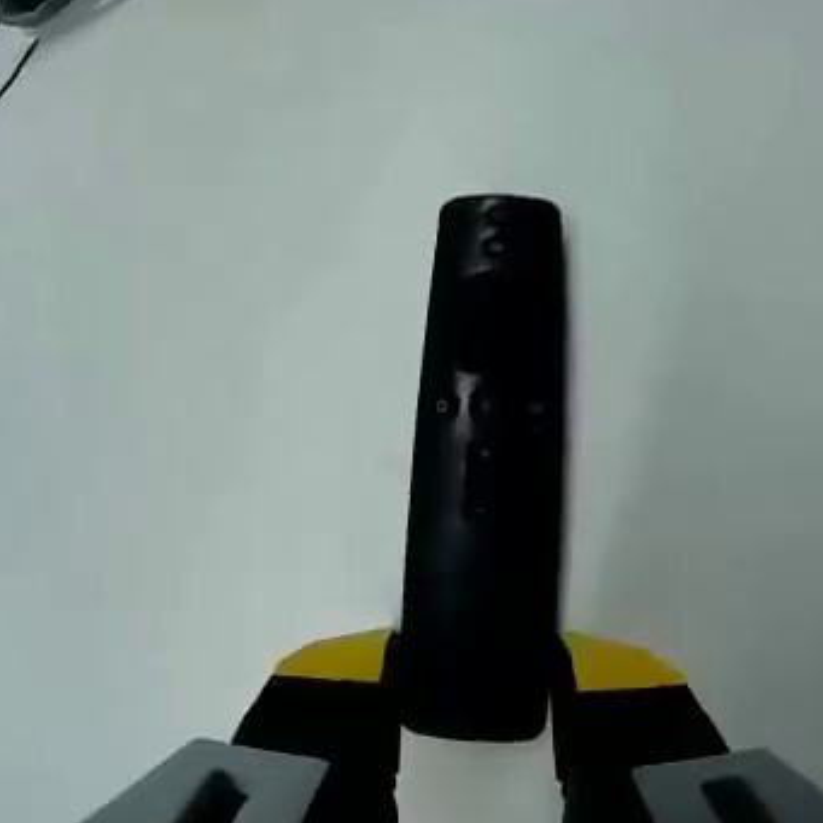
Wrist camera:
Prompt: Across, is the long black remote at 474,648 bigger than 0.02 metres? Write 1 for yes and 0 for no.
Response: 1

